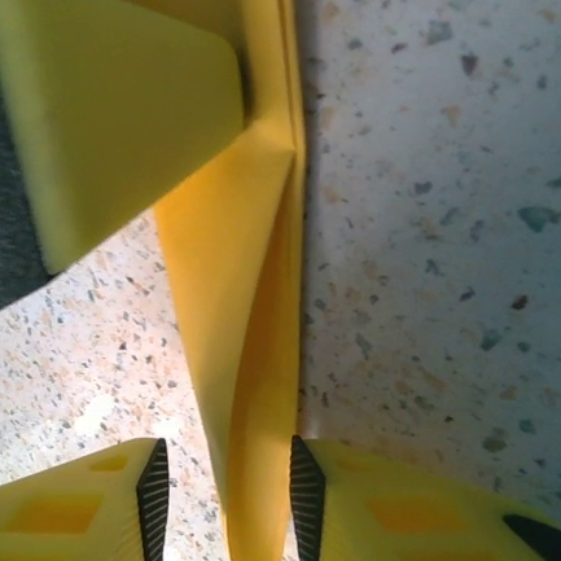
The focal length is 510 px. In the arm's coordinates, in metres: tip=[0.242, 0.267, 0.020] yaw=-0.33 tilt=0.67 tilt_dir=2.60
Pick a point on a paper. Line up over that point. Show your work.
Paper: pixel (246, 347)
Where the gripper would land: (260, 435)
Offset right in the picture: about -0.003 m
Offset up in the picture: about 0.019 m
Picture right, in the arm's axes = (cos(yaw), sin(yaw)) = (cos(-0.33), sin(-0.33)) = (0.946, -0.324)
Picture up, in the arm's axes = (-sin(yaw), cos(yaw)) = (0.324, 0.946)
Move = offset right * picture right + offset up * picture up = -0.003 * (0.946, -0.324) + 0.019 * (0.324, 0.946) = (0.003, 0.019) m
Goal = tip + move = (0.242, 0.267) + (0.003, 0.019) = (0.245, 0.286) m
Length of the move = sqrt(0.003^2 + 0.019^2) = 0.019 m
Already lined up (within 0.02 m)? 0.019 < 0.02, so yes
